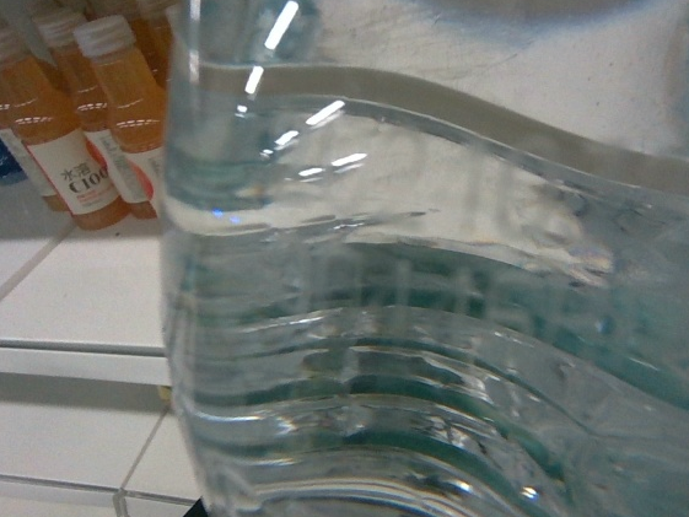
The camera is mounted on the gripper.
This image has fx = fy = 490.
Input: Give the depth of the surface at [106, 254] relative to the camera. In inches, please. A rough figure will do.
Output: Around 20 inches.
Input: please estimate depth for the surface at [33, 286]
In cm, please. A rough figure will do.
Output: The depth is 49 centimeters.
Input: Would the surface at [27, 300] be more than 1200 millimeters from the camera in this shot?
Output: No
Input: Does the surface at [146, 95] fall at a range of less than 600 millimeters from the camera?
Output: Yes
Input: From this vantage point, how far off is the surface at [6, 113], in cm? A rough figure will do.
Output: The camera is 51 centimeters from the surface at [6, 113].
